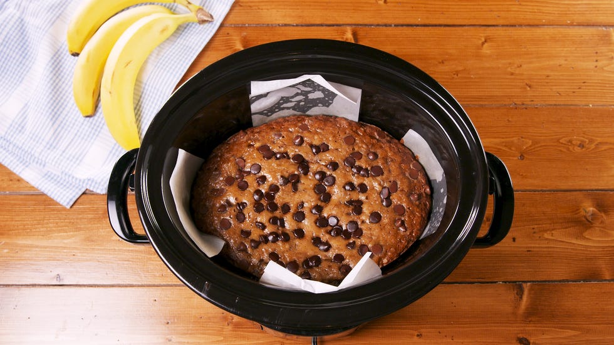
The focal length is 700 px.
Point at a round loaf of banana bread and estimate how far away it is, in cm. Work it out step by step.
Location: (311, 196)
Edges: (192, 198), (429, 196)
Apparent span = sqrt((429 - 192)**2 + (198 - 196)**2) = 237 px
Physical span ~ 25.1 cm
Depth = focal length * physical span / apparent span = 700 * 25.1 / 237 = 74.1 cm
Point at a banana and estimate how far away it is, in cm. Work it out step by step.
Location: (129, 72)
Edges: (110, 131), (156, 13)
Apparent span = sqrt((156 - 110)**2 + (131 - 13)**2) = 127 px
Physical span ~ 15.8 cm
Depth = focal length * physical span / apparent span = 700 * 15.8 / 127 = 87.1 cm
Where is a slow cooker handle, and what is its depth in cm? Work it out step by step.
Location: (121, 198)
Edges: (121, 156), (124, 240)
Apparent span = sqrt((124 - 121)**2 + (240 - 156)**2) = 84 px
Physical span ~ 8.3 cm
Depth = focal length * physical span / apparent span = 700 * 8.3 / 84 = 69.2 cm
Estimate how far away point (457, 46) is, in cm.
94.5
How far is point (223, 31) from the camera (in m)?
0.939
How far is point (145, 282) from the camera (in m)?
0.843
